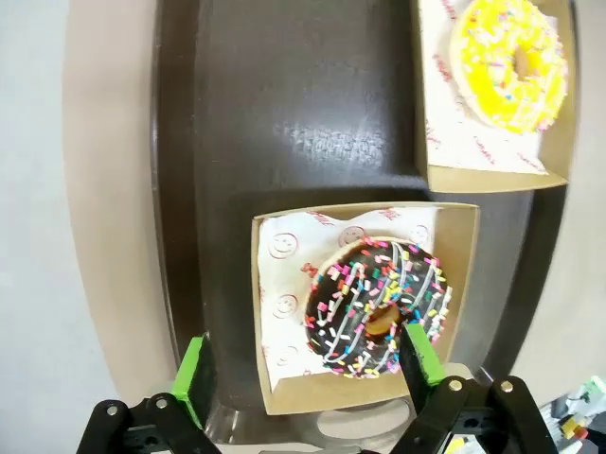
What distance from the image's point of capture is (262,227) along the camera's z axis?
7.77 inches

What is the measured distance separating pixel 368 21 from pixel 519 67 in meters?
0.097

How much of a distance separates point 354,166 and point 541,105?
128mm

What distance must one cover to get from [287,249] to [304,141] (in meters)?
0.065

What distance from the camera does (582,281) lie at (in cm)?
28.3

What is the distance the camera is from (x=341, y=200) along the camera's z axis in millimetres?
209

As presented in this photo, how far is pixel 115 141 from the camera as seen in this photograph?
0.182m

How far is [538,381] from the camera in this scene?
1.072 feet

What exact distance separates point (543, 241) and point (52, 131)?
36.7 cm

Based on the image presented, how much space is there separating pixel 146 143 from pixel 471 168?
0.670ft

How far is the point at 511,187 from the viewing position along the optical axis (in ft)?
0.614

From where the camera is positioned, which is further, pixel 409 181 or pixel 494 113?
pixel 409 181

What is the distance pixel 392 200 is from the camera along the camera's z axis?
0.214m

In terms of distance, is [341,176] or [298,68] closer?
[298,68]

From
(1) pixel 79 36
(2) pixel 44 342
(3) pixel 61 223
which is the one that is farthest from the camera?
(2) pixel 44 342

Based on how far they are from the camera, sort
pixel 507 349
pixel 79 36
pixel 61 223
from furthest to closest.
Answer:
pixel 507 349 → pixel 61 223 → pixel 79 36

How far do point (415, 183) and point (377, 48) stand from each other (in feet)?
0.291

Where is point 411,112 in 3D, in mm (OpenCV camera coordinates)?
(68, -74, 197)

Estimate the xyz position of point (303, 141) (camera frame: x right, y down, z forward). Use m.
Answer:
(0.001, -0.052, 0.194)

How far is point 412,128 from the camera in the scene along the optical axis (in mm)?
200

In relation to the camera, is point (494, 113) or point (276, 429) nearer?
point (494, 113)

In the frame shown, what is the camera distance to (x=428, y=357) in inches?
4.26

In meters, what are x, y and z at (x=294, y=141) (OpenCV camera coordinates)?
(-0.004, -0.052, 0.194)
